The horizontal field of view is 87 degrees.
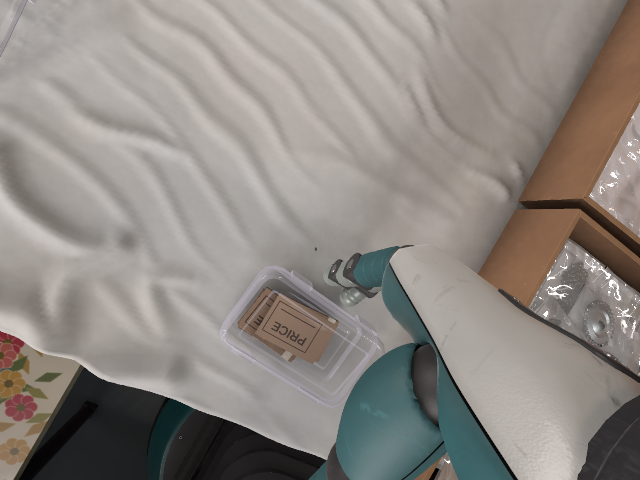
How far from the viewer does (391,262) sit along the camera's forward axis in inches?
5.36

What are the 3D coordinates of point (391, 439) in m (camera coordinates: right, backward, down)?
(0.019, -0.090, 0.054)

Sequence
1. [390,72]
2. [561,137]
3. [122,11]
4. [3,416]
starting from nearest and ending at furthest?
[122,11], [390,72], [561,137], [3,416]

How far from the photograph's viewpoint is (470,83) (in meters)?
0.280

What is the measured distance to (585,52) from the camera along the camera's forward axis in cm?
29.9

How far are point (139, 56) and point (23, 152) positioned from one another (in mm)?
98

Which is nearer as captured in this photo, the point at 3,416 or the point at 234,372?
the point at 234,372

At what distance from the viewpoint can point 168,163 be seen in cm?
23.7

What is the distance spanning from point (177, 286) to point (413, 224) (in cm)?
19.0

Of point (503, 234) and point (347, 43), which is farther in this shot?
point (503, 234)

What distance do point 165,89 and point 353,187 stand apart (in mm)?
151

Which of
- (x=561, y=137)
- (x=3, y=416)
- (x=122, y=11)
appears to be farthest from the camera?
(x=3, y=416)

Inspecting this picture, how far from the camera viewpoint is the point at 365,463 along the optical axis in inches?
3.80

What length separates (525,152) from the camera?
0.972ft

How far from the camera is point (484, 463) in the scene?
6.5 centimetres

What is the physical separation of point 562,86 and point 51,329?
444 millimetres

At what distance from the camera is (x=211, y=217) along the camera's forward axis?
246 mm

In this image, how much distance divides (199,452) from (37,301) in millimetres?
709

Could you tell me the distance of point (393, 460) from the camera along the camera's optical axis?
92 millimetres

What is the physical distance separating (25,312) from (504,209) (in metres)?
0.369

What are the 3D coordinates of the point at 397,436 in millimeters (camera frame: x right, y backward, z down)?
(21, -90, 52)

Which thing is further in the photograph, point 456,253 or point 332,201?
point 456,253

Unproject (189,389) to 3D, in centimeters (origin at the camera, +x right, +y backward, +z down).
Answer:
(-9.8, -25.2, 11.2)
